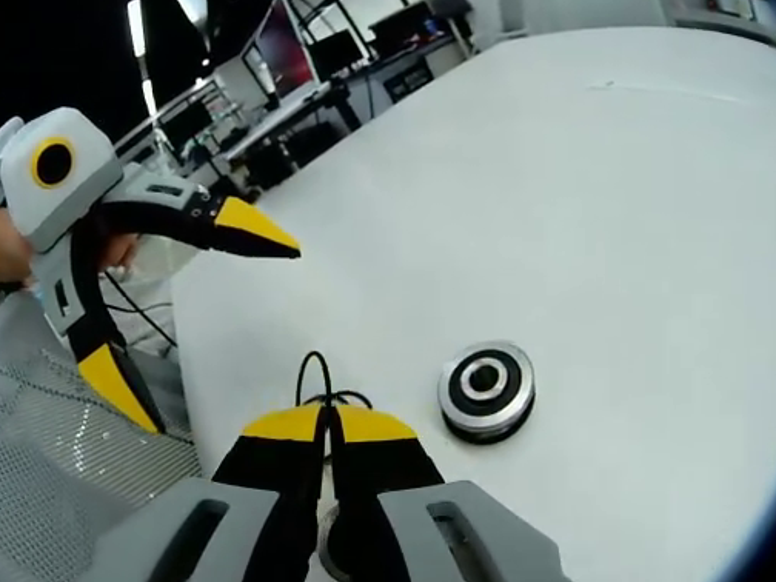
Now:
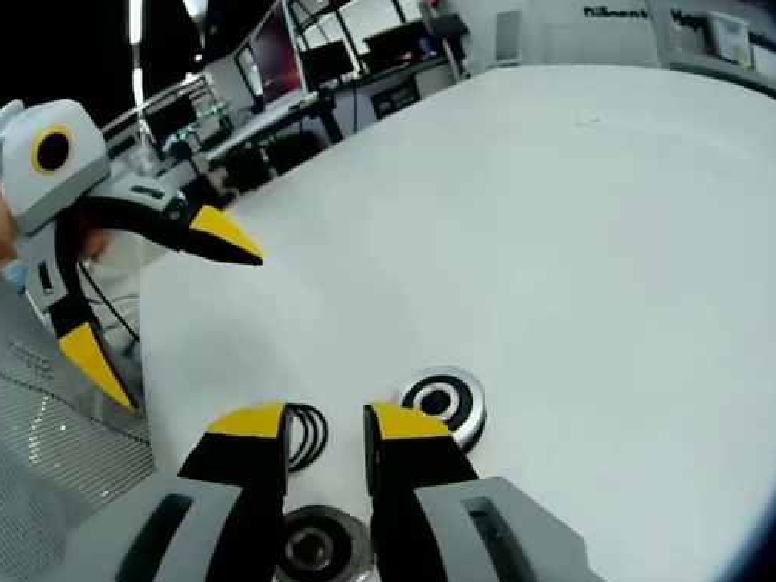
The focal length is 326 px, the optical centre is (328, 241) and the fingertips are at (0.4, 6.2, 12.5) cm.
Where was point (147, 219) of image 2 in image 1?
[168, 219]
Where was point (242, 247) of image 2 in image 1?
[275, 239]
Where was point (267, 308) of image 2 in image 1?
[305, 300]
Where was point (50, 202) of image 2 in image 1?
[60, 216]
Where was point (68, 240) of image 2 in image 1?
[85, 253]
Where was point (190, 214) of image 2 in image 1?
[213, 209]
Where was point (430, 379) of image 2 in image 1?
[477, 354]
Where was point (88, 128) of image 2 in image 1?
[91, 135]
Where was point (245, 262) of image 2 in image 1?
[281, 255]
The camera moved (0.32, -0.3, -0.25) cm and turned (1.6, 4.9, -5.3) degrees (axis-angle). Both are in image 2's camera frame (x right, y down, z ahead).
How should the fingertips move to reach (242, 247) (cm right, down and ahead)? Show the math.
Same point in image 1: (275, 239)
Lens distortion: small
Corrected for the turn = (275, 239) rotated by (-1.6, -4.9, 5.3) degrees = (246, 242)
Parallax in y = 242 - 247 = -5 px, too small to triangulate
Depth by eye ≈ 18.2 cm
Right of the camera = (x - centre x) * depth / focal length = (242 - 328) * 18.2 / 326 = -4.8 cm
Down from the camera = (y - centre y) * depth / focal length = (247 - 241) * 18.2 / 326 = 0.3 cm
Offset = (right, down, depth) - fingertips = (-4.8, 0.3, 18.2) - (0.4, 6.2, 12.5) = (-5.2, -5.9, 5.7) cm
Between the fingers? no
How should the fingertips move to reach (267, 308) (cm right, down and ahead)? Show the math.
Same point in image 1: (305, 300)
Lens distortion: small
Corrected for the turn = (305, 300) rotated by (-1.6, -4.9, 5.3) degrees = (271, 306)
Parallax in x = 271 - 267 = 4 px, too small to triangulate
Depth by eye ≈ 26.5 cm
Right of the camera ≈ -5.1 cm
Down from the camera ≈ 5.6 cm
Offset = (right, down, depth) - fingertips = (-5.1, 5.6, 26.5) - (0.4, 6.2, 12.5) = (-5.5, -0.6, 14.0) cm
Between the fingers? no
